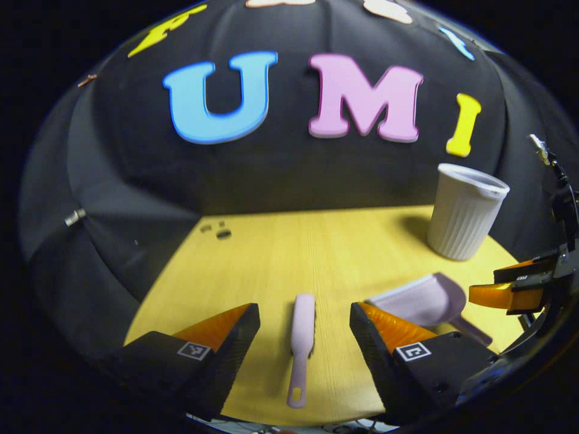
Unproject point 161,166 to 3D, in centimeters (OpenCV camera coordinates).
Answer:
(-47.5, -21.1, 57.6)

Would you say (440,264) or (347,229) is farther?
(347,229)

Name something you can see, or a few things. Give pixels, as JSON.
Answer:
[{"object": "flat broom", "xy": [301, 343]}]

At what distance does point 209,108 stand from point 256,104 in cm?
14.1

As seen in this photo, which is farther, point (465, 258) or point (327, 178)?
point (327, 178)

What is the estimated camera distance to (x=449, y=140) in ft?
1.584

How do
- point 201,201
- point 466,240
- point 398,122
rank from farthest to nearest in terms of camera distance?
point 201,201
point 398,122
point 466,240

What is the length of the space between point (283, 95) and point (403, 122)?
15.09 inches

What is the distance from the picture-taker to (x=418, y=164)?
1.878 feet

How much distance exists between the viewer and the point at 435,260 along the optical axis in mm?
415

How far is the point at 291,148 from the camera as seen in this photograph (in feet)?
1.845

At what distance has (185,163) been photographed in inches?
22.89

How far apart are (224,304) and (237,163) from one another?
1.552ft

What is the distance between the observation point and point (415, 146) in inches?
20.61

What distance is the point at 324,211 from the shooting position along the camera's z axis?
732 millimetres

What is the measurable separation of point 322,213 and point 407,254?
36.7 centimetres

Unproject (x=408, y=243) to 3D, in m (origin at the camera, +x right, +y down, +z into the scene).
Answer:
(0.361, 0.093, 0.505)

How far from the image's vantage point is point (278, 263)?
1.620ft
